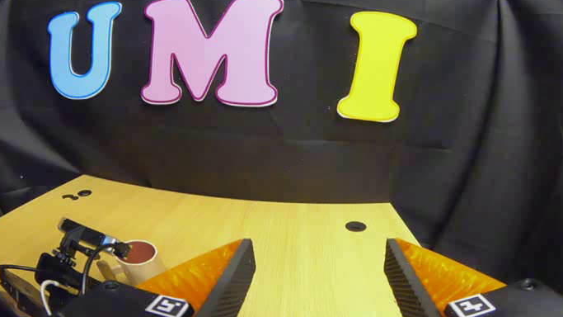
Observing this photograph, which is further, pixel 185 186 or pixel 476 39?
pixel 185 186

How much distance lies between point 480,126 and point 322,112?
468 millimetres

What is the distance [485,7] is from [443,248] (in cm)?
82.4

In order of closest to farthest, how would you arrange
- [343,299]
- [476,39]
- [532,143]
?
[343,299]
[532,143]
[476,39]

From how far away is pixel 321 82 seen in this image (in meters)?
0.603

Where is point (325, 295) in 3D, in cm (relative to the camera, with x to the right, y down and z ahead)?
(6.5, 26.7, 38.9)

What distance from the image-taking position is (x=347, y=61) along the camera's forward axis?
1.882 feet

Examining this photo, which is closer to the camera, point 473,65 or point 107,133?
point 473,65

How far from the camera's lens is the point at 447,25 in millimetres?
501

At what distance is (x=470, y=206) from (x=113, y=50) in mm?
1115

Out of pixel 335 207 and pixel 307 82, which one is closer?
pixel 307 82

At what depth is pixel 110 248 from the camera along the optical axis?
0.326m

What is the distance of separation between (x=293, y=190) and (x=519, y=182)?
632 millimetres

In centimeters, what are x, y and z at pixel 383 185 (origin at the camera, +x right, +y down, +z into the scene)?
(29.3, 9.4, 72.4)

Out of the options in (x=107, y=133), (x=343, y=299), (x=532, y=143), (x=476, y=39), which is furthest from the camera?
(x=107, y=133)

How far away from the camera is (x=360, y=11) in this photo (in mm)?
514

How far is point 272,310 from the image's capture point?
0.360 metres

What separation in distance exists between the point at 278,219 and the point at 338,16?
1.945 ft

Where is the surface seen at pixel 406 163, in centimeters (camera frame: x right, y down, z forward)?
(35.2, 2.2, 68.8)

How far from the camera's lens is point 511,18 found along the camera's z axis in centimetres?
41.2

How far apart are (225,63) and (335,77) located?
0.884 feet

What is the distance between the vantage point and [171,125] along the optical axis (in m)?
0.672

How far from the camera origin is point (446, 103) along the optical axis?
23.63 inches
